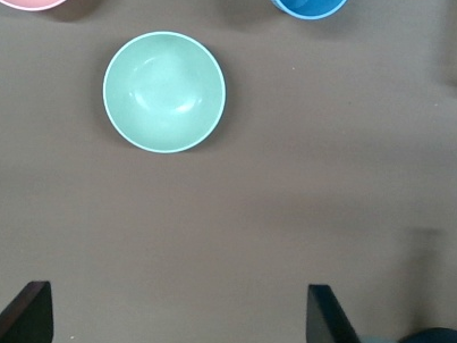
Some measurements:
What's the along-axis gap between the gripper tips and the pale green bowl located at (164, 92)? 0.38m
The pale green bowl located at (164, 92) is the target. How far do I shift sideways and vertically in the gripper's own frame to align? 0.04m to the left and 0.07m up
